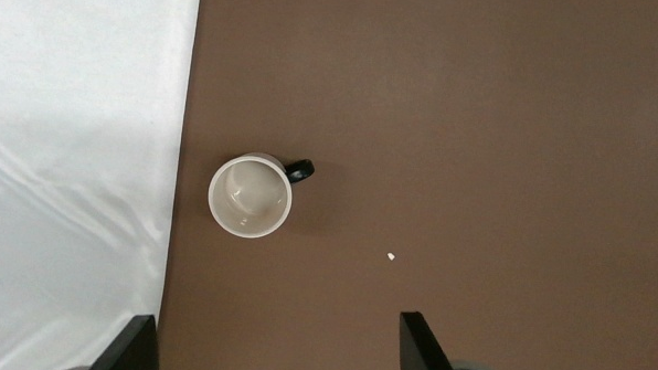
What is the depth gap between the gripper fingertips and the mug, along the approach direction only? Estimated 40.5 centimeters.
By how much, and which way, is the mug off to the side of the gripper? Maybe 6.1 centimeters left.
